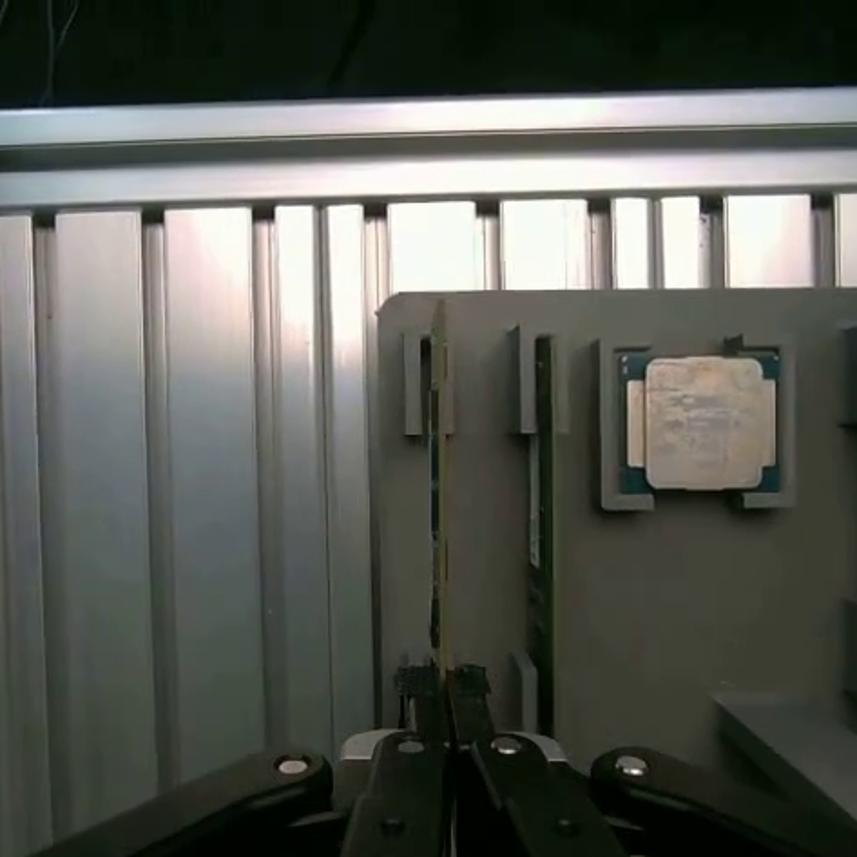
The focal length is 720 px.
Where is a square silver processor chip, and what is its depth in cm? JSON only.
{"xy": [711, 406], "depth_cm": 23.1}
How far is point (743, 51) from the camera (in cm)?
106.2
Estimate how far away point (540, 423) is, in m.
0.226
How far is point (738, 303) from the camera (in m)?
0.245
